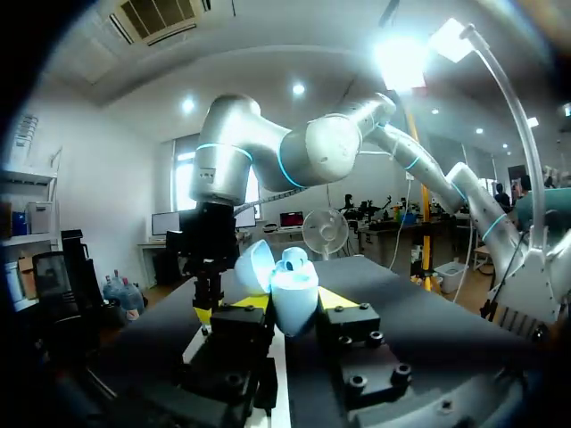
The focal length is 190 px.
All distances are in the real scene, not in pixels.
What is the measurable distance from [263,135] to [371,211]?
1813 millimetres

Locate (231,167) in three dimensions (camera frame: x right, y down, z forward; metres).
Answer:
(-0.089, -0.072, 0.250)

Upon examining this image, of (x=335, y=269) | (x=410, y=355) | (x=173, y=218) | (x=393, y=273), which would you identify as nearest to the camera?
(x=410, y=355)

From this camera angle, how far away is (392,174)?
2.843m

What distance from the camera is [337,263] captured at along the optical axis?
0.685 m

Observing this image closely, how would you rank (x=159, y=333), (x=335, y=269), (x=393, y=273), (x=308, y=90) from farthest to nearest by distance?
(x=308, y=90), (x=335, y=269), (x=393, y=273), (x=159, y=333)

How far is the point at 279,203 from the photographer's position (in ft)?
9.387

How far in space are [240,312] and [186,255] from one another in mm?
218

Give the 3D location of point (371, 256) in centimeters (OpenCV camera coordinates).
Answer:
(72.8, 35.9, 163.1)

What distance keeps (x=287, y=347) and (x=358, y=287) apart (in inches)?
10.53

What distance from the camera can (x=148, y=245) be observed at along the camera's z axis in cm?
199.5

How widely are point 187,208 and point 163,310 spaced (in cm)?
291.8

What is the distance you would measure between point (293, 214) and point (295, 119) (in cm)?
159.1

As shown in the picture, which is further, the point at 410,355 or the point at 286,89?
the point at 286,89

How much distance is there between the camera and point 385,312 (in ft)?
0.968

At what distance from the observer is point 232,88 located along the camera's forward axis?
185.2 cm

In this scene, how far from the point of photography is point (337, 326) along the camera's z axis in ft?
0.230

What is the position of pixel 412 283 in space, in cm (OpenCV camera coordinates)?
(30.6, 16.8, 39.3)

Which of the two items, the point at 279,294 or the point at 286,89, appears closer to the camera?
the point at 279,294

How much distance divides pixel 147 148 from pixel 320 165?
339.6cm

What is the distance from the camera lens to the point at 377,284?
432 mm

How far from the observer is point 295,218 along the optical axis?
2.468 meters

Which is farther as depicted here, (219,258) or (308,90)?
(308,90)
